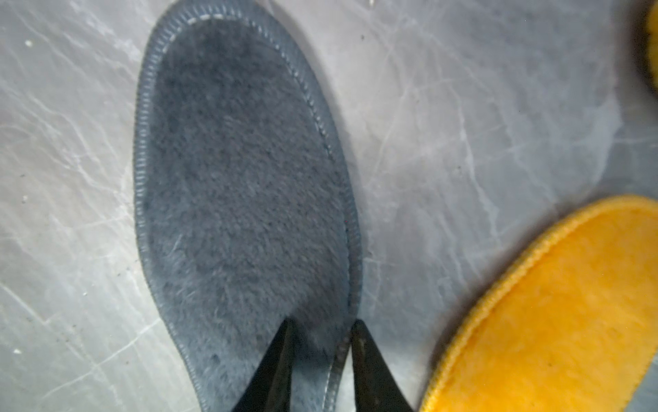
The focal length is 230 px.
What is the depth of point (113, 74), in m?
0.08
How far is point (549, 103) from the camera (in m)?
0.08
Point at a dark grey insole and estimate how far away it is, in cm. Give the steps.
Pixel: (242, 178)
Edges: (135, 209), (354, 203)
Size in the image = √((354 − 135)² + (209 − 203)²) = 219 px
Physical size ≈ 8.4 cm
Depth = focal length × physical size / size in the image = 230 × 8.4 / 219 = 8.8 cm
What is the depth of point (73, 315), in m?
0.10
